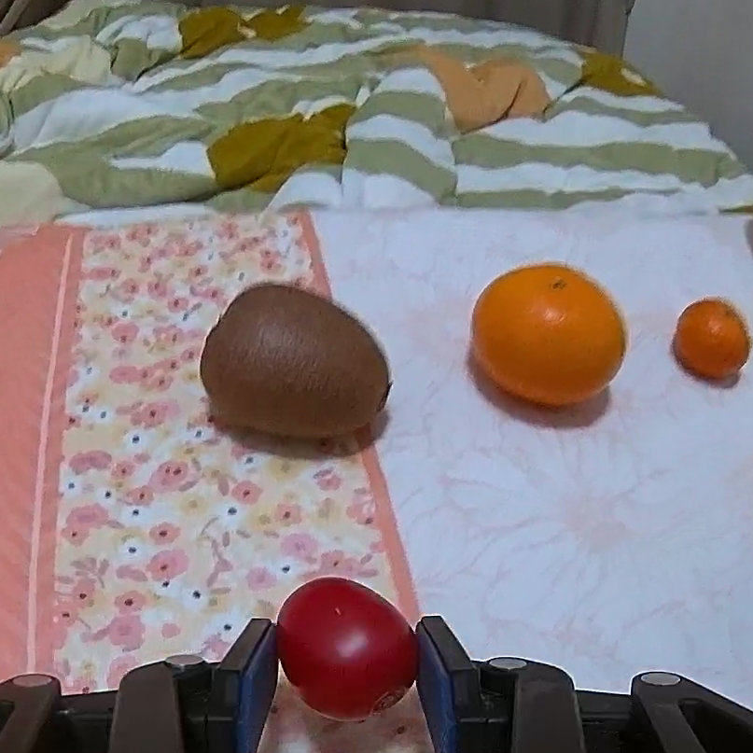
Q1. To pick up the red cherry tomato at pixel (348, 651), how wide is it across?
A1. Roughly 2.7 cm.

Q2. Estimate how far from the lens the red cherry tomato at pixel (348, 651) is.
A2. About 13.9 cm from the camera.

